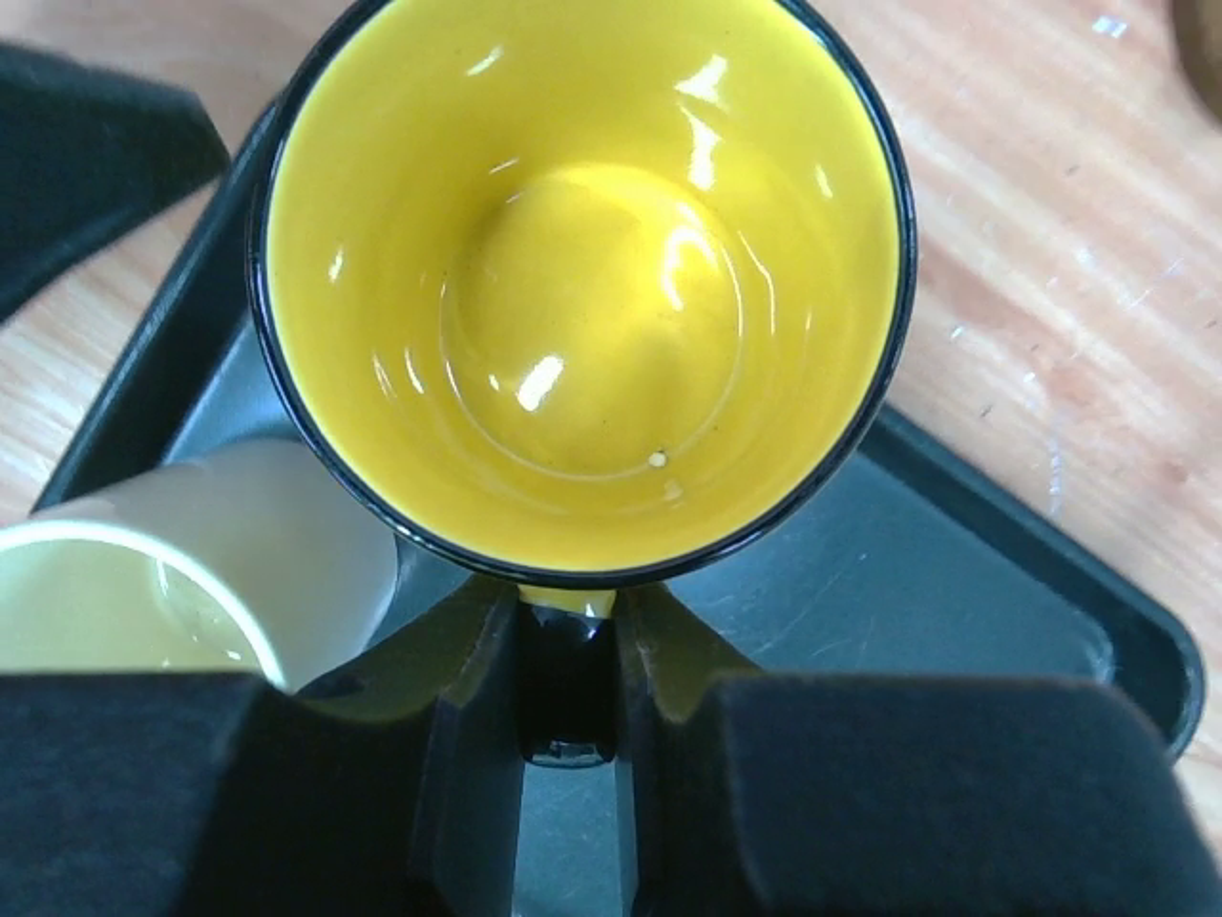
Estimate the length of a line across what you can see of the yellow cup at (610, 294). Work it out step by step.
Physical size ≈ 9.1 cm
Endpoints: (254, 294), (911, 294)
Apparent size = 911 - 254 = 657 px
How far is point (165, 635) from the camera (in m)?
0.227
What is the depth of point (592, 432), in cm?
15.2
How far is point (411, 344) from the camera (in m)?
0.138
